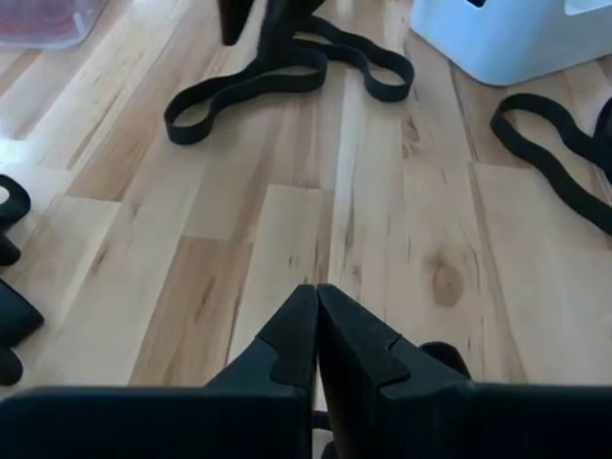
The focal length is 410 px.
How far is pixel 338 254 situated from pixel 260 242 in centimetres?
4.5

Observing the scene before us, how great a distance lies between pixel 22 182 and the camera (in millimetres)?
256

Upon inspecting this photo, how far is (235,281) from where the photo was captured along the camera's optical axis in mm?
223

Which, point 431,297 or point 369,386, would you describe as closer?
point 369,386

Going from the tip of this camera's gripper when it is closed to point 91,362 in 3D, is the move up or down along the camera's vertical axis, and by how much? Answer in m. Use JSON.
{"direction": "down", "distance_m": 0.044}

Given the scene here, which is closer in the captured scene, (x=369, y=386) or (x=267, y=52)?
(x=369, y=386)

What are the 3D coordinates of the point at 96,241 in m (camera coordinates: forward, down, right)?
(0.233, 0.007, -0.122)

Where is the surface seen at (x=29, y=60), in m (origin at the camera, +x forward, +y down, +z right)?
(0.338, -0.145, -0.237)

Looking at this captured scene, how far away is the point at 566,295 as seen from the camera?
0.759ft

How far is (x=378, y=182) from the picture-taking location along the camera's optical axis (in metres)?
0.275

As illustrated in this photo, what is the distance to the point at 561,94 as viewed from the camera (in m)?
0.346

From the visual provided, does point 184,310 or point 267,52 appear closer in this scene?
point 184,310

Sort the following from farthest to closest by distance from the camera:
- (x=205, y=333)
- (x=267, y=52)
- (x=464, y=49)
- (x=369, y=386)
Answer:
(x=464, y=49)
(x=267, y=52)
(x=205, y=333)
(x=369, y=386)

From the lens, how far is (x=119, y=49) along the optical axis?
0.355 metres

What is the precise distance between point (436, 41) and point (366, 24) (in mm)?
72

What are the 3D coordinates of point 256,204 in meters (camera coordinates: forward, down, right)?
(0.257, -0.015, -0.031)

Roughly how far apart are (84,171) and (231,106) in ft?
0.381

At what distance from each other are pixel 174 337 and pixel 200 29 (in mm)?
302

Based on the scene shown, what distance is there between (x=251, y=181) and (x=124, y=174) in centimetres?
8.5

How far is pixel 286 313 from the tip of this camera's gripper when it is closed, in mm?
27

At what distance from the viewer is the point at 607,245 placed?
0.834 feet

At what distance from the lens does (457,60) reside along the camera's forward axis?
35.8 cm

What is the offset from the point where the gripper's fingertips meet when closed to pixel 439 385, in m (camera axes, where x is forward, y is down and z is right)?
(-0.051, 0.002, 0.015)

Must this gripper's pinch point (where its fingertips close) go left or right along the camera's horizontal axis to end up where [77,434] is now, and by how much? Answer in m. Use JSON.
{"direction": "left", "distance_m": 0.023}

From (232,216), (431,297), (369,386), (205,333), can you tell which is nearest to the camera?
(369,386)

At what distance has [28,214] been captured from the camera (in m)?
0.241

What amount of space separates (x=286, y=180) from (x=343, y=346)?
0.203 metres
